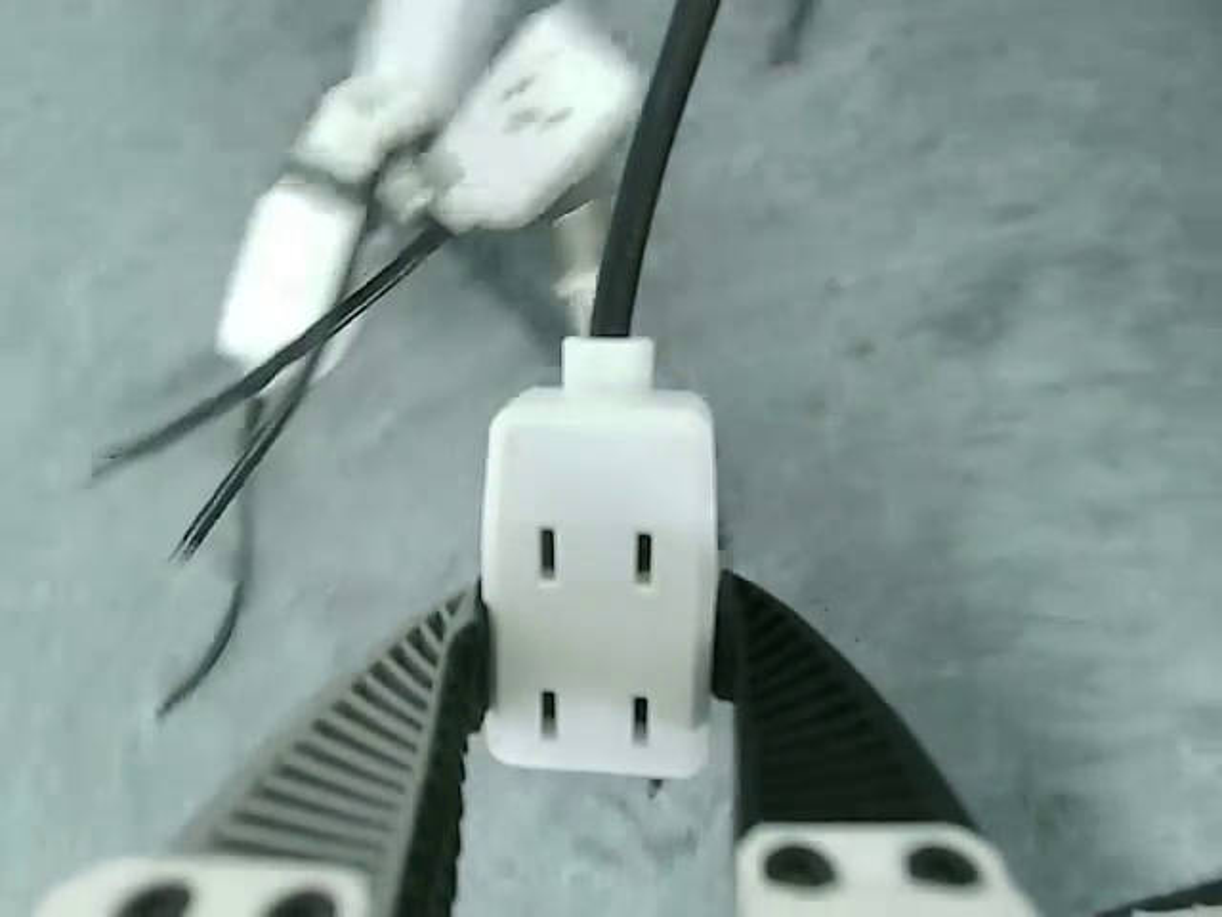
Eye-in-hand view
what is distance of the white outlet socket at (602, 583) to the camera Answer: 11.8 cm
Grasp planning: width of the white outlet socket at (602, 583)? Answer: 3.3 cm
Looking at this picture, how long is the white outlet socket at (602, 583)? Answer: 6.1 cm
